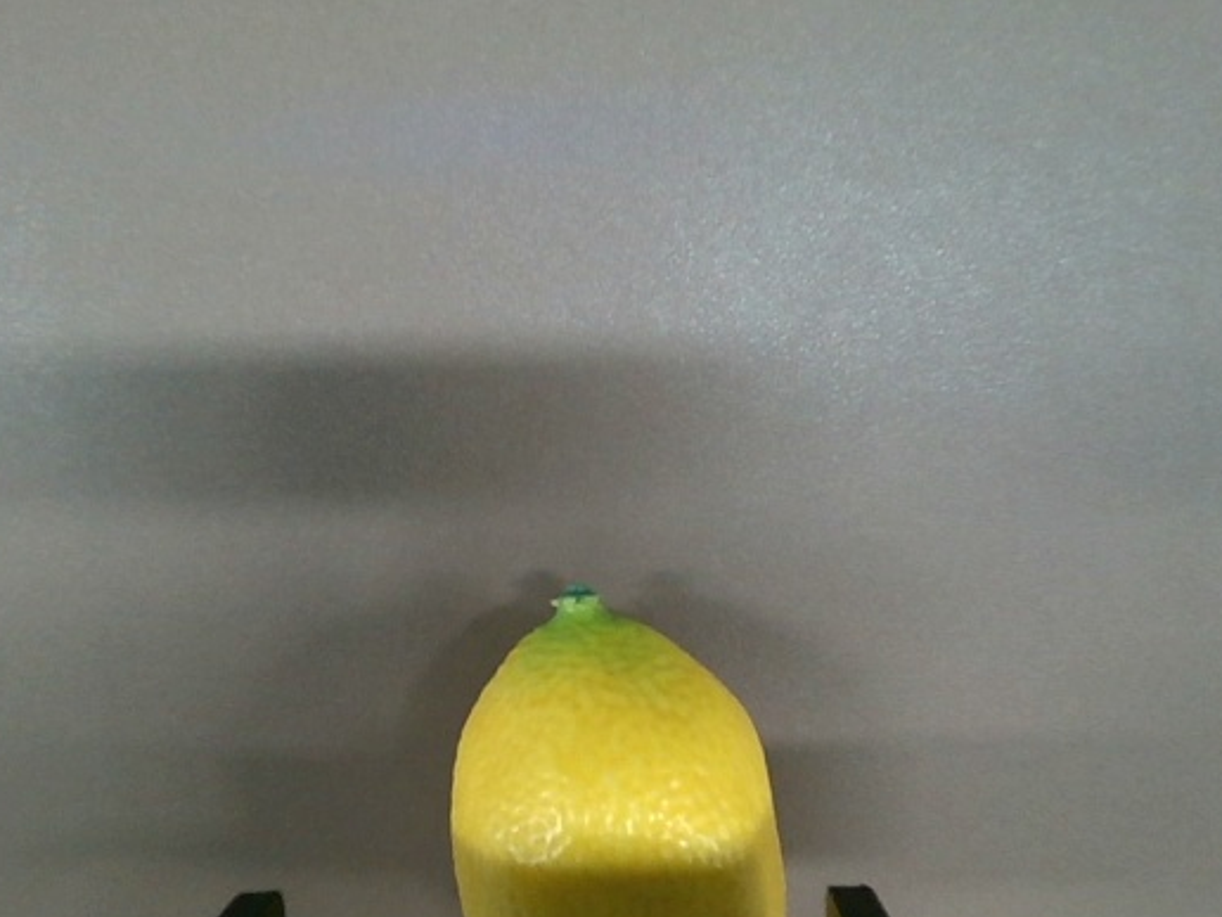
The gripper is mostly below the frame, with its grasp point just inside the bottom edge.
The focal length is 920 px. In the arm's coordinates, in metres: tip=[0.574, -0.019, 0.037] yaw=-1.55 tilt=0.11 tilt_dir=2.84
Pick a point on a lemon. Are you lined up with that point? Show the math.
Lemon: pixel (609, 839)
Spot straight below the gripper: (558, 901)
Error right in the picture ≈ 0.009 m
Error up in the picture ≈ 0.020 m
Picture right, in the arm's axes = (cos(yaw), sin(yaw)) = (cos(-1.55), sin(-1.55)) = (0.021, -1.000)
Picture up, in the arm's axes = (-sin(yaw), cos(yaw)) = (1.000, 0.021)
Move = error right × picture right + error up × picture up = 0.009 × (0.021, -1.000) + 0.020 × (1.000, 0.021) = (0.020, -0.009) m
New position = tip + move = (0.574, -0.019) + (0.020, -0.009) = (0.594, -0.028) m
Distance to move = √(0.020² + (-0.009)²) = 0.022 m
Lined up (within 0.02 m)? 0.022 ≥ 0.02, so no
